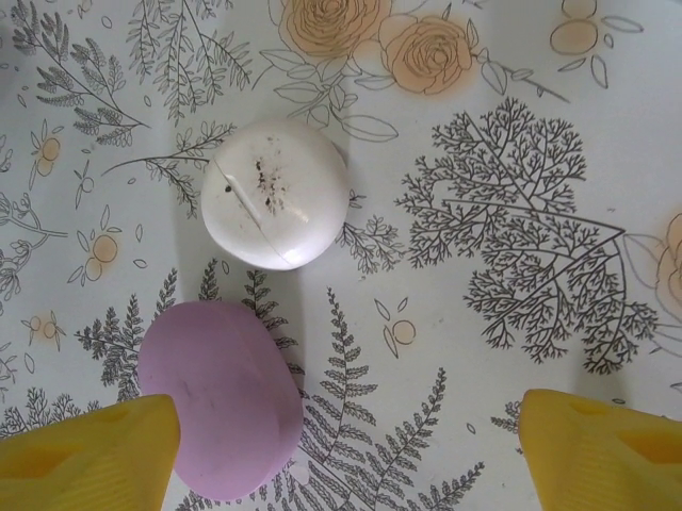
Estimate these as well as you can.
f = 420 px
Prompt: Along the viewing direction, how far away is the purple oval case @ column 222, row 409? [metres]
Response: 0.119 m

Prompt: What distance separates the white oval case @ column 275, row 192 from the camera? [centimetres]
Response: 12.4 cm

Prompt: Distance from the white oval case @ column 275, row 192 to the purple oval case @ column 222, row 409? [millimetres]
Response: 65 mm

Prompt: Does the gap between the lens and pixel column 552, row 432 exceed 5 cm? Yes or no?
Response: Yes

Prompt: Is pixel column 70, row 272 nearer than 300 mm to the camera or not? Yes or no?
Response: Yes

